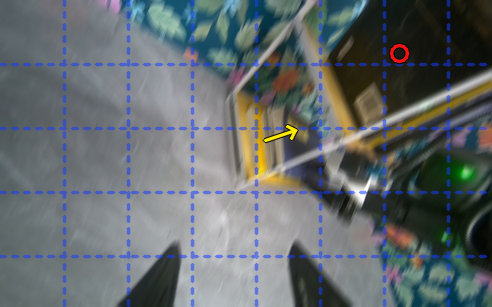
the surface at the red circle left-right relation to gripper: right
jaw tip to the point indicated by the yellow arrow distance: 12 inches
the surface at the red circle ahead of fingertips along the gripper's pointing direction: 6 inches
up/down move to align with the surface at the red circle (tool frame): up 4 inches
